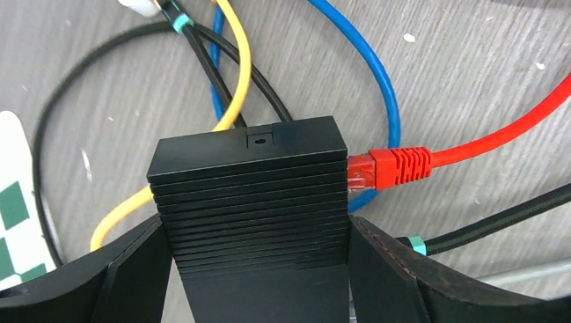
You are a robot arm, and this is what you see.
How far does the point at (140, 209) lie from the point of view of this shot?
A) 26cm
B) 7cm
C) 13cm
A) 26cm
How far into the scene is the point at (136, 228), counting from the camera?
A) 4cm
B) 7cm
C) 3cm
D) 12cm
D) 12cm
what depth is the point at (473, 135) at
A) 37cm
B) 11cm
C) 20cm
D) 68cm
C) 20cm
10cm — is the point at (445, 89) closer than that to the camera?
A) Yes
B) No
B) No
